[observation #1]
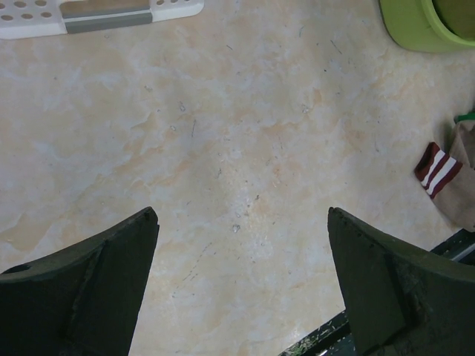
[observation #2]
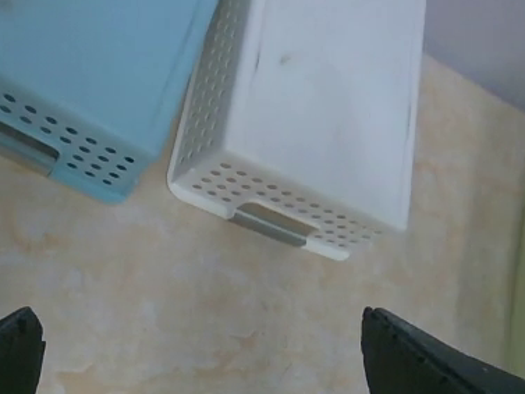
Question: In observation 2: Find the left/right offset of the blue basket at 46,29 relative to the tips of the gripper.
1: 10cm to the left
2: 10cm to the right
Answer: 1: 10cm to the left

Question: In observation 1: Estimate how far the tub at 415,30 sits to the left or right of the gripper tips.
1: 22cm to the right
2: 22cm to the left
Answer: 1: 22cm to the right

